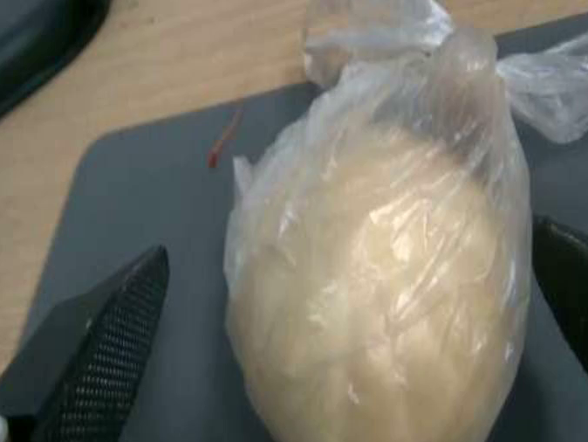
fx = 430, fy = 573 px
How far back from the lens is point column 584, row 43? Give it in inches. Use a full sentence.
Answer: Relative to the camera, point column 584, row 43 sits at a depth of 7.2 inches.
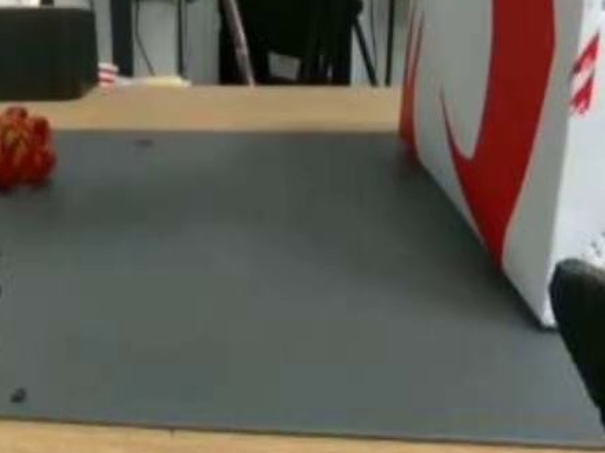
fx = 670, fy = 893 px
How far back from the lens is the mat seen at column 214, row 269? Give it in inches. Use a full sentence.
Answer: Relative to the camera, the mat seen at column 214, row 269 sits at a depth of 12.9 inches.
